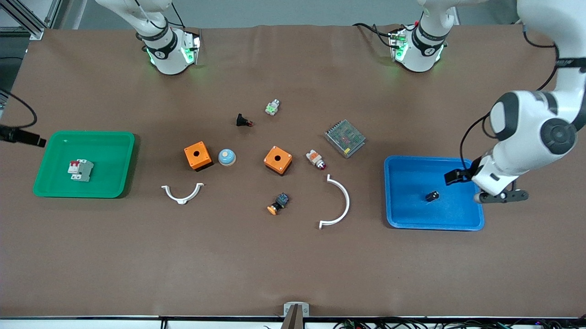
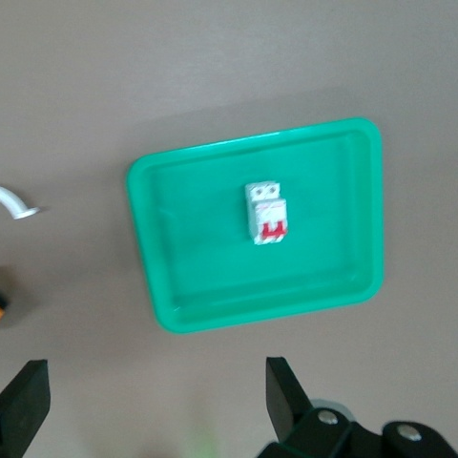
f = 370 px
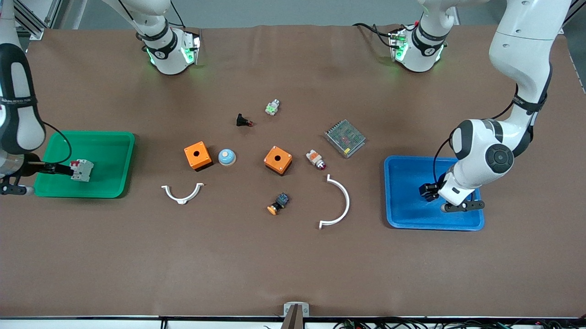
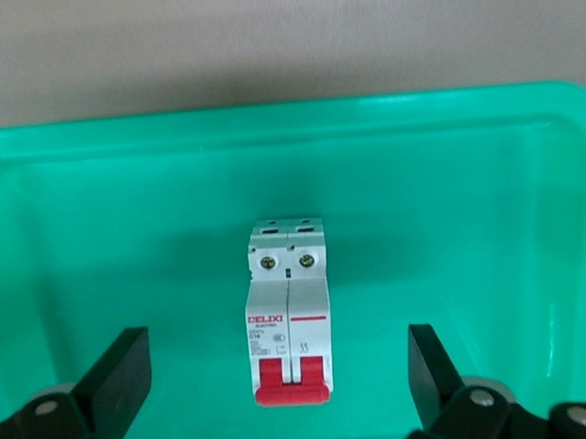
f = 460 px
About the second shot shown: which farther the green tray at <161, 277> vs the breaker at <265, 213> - the green tray
